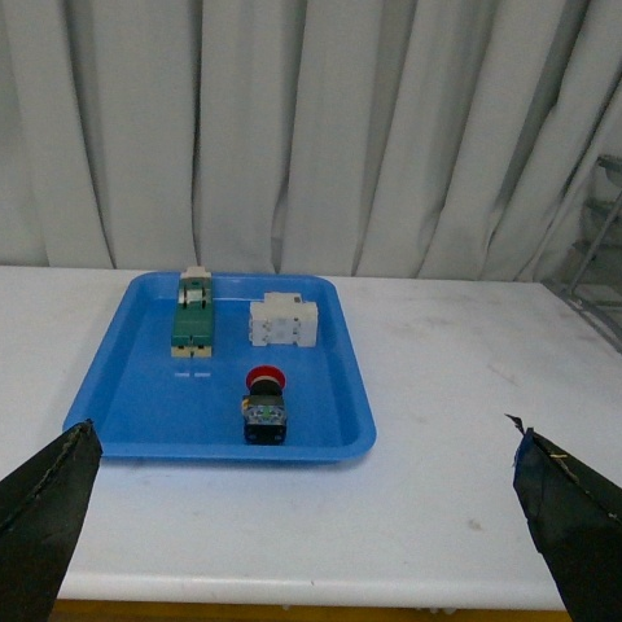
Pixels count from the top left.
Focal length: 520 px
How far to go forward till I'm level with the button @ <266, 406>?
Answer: Something like 0.277 metres.
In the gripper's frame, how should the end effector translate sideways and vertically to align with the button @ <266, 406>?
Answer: It's 0.003 metres to the right and 0.224 metres down.
